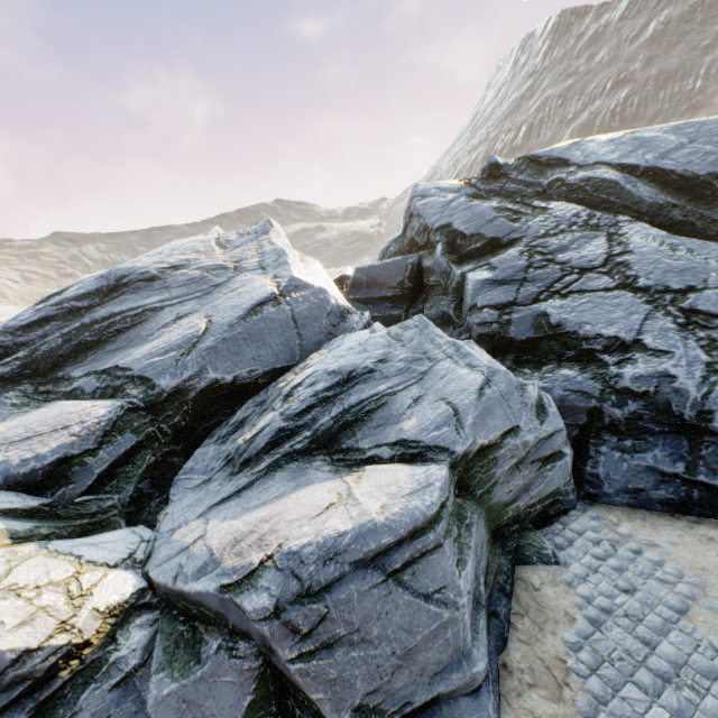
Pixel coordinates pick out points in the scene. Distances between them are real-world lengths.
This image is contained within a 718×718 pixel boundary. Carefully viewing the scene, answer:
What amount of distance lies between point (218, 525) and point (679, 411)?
7596 millimetres

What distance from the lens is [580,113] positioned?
65.0 m

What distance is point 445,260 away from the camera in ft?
35.9

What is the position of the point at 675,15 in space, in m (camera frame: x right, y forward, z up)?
(52.61, 59.59, 57.08)

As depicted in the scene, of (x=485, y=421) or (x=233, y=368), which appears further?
(x=233, y=368)

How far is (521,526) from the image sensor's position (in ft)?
19.9

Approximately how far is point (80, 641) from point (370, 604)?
11.7 feet

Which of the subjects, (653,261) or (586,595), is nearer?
(586,595)

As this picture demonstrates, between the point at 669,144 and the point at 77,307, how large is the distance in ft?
59.2

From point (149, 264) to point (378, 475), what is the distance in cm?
1161

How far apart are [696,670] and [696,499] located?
110 inches

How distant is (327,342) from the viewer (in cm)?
949

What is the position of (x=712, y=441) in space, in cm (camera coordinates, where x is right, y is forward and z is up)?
(562, 570, -131)

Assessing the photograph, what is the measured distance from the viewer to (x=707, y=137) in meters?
9.49

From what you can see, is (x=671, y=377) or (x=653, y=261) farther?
(x=653, y=261)

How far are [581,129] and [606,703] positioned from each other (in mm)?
82291

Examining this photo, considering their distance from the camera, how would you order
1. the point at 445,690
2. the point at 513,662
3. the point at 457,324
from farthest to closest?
the point at 457,324
the point at 513,662
the point at 445,690

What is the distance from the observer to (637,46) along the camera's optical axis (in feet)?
205

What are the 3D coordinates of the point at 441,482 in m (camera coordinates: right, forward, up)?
(1.00, 4.34, -1.50)

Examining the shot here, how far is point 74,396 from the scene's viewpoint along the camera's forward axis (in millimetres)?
8859

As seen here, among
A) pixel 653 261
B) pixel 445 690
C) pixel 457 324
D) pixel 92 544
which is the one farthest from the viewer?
pixel 457 324

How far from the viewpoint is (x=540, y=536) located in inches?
233

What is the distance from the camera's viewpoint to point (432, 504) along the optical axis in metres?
4.11
